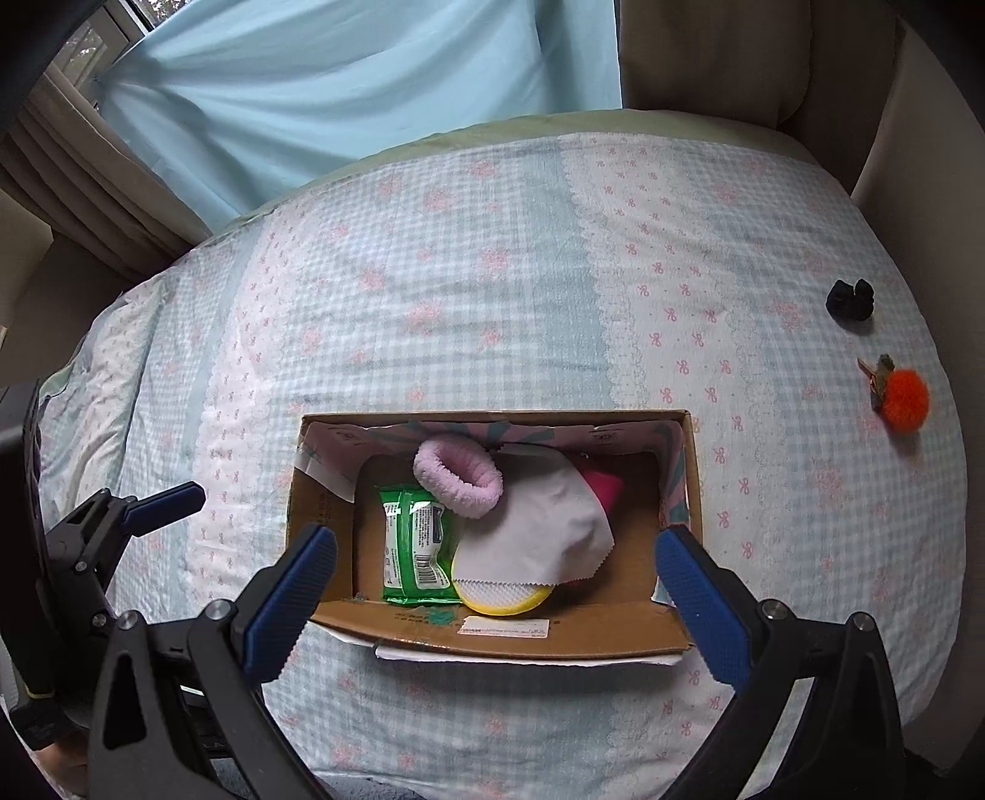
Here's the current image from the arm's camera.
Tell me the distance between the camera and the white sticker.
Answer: 0.248 meters
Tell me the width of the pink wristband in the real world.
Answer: 0.075 meters
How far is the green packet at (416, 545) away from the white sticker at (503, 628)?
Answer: 0.102 meters
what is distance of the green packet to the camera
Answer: 0.301 meters
